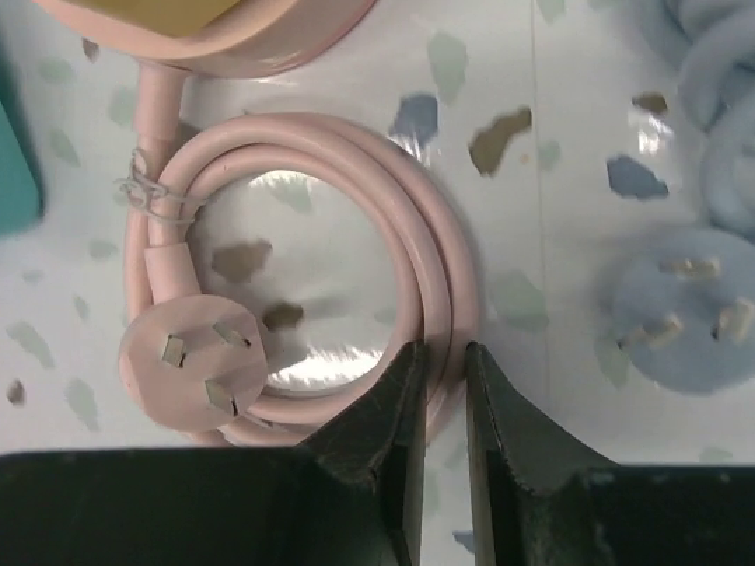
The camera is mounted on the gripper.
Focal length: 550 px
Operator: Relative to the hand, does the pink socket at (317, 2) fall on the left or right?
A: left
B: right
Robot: A
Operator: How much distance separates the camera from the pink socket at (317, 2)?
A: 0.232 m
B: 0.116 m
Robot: B
